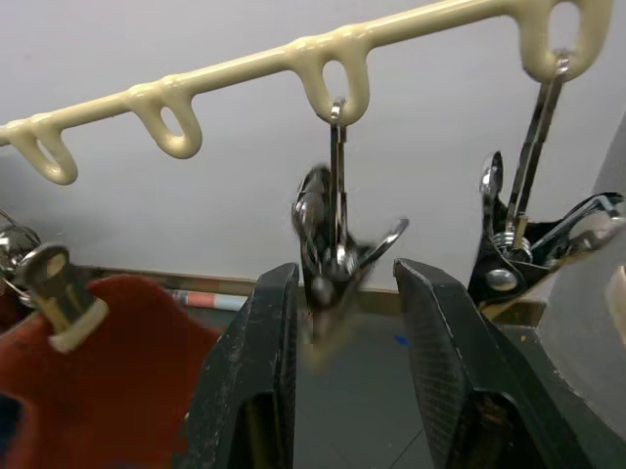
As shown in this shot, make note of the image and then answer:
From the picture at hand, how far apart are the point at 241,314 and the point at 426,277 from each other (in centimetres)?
4.2

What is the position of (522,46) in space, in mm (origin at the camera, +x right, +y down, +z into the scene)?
(58, -51, 103)

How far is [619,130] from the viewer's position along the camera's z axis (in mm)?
688

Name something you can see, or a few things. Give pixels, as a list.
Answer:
- metal clip [331,245]

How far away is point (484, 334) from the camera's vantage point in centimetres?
6.9

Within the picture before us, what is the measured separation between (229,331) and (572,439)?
0.194 ft

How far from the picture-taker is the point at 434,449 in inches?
2.98

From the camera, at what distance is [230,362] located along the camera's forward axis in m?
0.07

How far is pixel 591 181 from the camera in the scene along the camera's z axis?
765 mm

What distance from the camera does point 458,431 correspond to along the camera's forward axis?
0.07 meters

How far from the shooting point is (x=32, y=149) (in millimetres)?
133

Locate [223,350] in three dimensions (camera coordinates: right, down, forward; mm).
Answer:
(-16, 21, 69)

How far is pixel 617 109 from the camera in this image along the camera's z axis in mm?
678
